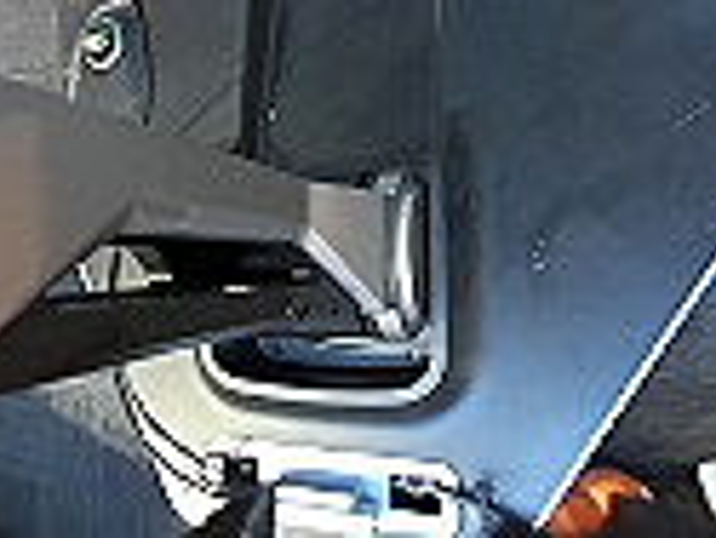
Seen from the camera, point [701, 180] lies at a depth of 34.9 centimeters.
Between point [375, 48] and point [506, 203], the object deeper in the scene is point [375, 48].
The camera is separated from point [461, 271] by 39.6 centimeters.
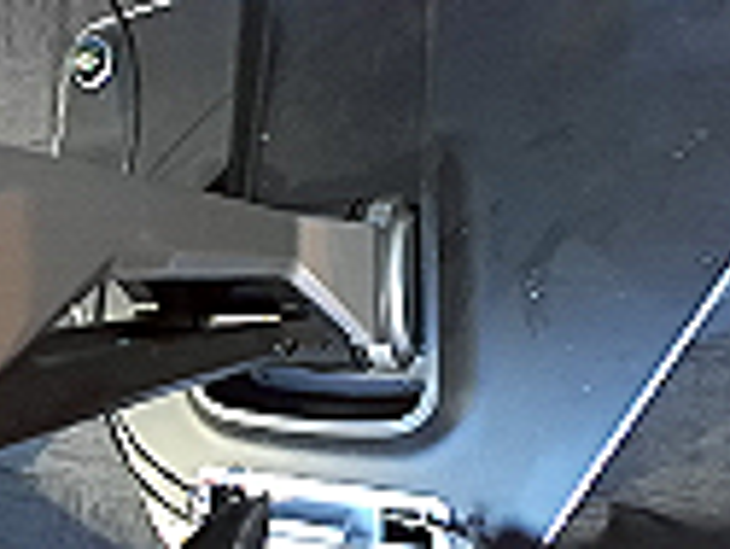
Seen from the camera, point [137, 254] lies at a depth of 15.4 centimeters.
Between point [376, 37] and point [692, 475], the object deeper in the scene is point [692, 475].
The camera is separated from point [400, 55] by 47.6 centimeters.
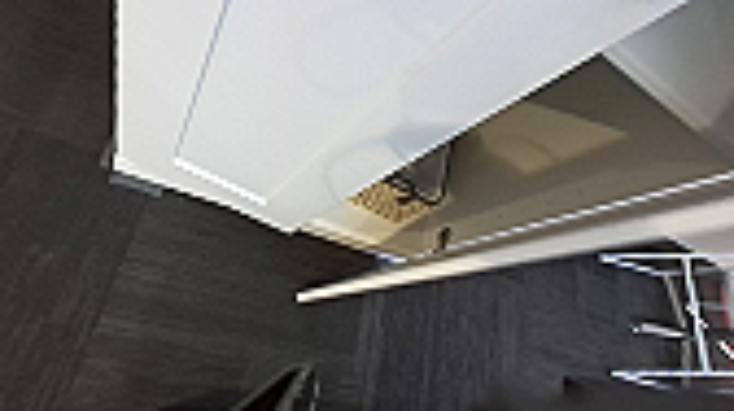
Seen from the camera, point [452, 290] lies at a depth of 129.9 centimeters.
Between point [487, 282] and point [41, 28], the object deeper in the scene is point [487, 282].
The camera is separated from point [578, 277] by 171.5 centimeters.
